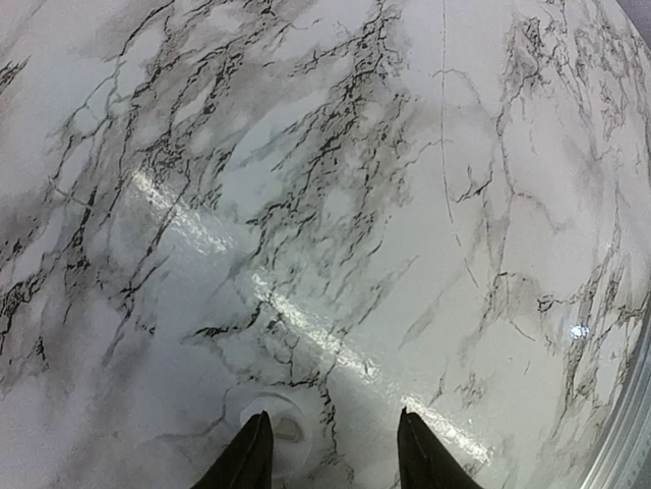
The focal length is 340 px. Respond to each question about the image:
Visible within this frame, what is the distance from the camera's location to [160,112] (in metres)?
0.104

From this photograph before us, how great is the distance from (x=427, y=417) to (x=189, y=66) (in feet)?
0.539

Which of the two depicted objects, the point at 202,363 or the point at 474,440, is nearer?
the point at 202,363

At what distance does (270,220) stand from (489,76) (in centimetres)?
13.8

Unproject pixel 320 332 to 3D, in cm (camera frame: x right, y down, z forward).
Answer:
(-0.4, 2.7, 11.5)

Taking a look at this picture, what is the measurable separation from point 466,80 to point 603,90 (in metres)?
0.172

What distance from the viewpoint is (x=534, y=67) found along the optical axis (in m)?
0.168

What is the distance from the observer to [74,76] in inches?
3.71

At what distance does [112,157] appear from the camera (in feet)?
0.322

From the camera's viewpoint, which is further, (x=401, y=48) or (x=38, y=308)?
(x=401, y=48)

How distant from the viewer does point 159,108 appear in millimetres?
104

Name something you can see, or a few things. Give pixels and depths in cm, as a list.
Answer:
- small whitish earbud (283, 428): 10.8 cm

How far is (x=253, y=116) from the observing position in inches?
4.49

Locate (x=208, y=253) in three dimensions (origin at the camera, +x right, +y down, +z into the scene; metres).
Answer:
(-0.040, 0.001, 0.106)

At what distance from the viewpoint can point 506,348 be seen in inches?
5.46

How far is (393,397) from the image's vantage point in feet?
0.395

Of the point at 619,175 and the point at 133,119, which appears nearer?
the point at 133,119

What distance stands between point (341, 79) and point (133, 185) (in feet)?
0.287
